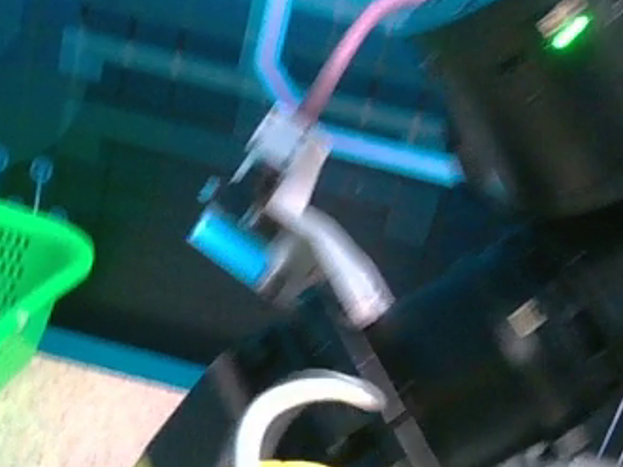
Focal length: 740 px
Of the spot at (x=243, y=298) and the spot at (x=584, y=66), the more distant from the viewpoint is the spot at (x=243, y=298).
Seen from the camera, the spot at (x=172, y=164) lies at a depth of 57 cm.
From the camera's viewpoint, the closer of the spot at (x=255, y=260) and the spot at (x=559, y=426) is the spot at (x=559, y=426).
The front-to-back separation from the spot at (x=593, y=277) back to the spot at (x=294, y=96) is 35 cm.
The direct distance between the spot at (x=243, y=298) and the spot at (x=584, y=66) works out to 46 cm.
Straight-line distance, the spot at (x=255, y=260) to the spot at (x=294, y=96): 33 cm.
